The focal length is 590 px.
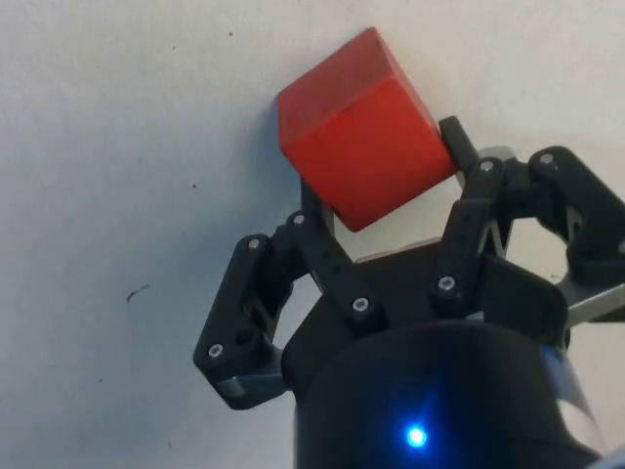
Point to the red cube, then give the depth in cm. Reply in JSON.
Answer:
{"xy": [363, 132], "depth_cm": 19.7}

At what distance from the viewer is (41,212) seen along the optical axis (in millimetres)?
277

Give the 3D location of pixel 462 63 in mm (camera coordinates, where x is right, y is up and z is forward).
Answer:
(63, 77, 253)

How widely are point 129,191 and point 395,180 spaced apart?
0.13 m

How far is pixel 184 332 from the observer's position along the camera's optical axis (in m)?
0.33

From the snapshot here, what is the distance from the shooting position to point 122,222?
284mm

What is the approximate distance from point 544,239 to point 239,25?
189mm

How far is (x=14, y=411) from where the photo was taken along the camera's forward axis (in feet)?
1.16

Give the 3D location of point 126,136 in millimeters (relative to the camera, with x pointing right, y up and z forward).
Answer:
(-81, 47, 258)

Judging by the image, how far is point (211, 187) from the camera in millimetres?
276

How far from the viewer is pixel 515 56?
0.25m

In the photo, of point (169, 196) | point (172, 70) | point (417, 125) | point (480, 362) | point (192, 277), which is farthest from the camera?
point (192, 277)

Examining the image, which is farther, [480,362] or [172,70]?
[172,70]

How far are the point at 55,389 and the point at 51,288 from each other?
3.01 inches

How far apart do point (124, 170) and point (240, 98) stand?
63 millimetres

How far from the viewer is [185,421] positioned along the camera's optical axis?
0.37 meters

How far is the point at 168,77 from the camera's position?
0.803 feet
